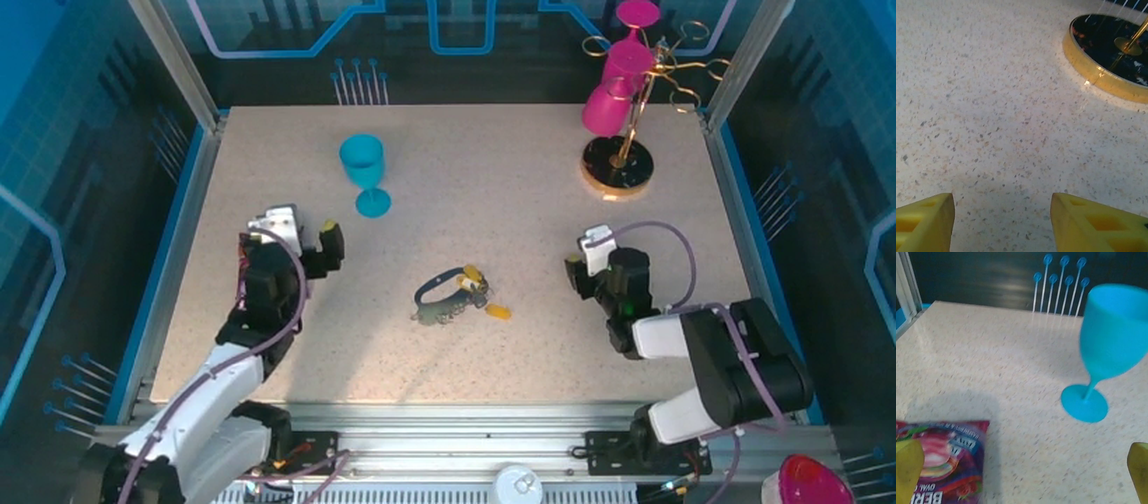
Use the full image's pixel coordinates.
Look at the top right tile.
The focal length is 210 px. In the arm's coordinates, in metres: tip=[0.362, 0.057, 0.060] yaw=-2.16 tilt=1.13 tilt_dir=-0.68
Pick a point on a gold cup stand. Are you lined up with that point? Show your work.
Gold cup stand: at (1120, 56)
Going straight down, the gripper lands at: (988, 227)
Gap right in the picture ~ 0.145 m
Gap up in the picture ~ 0.184 m
Picture right, in the arm's axes = (cos(yaw), sin(yaw)) = (cos(-2.16), sin(-2.16)) = (-0.556, -0.831)
Picture up, in the arm's axes = (-sin(yaw), cos(yaw)) = (0.831, -0.556)
Move = gap right * picture right + gap up * picture up = 0.145 * (-0.556, -0.831) + 0.184 * (0.831, -0.556) = (0.072, -0.223) m
New position = tip + move = (0.362, 0.057) + (0.072, -0.223) = (0.434, -0.166) m
Distance to move = sqrt(0.072**2 + (-0.223)**2) = 0.234 m
Lined up (within 0.02 m)? 0.234 >= 0.02, so no
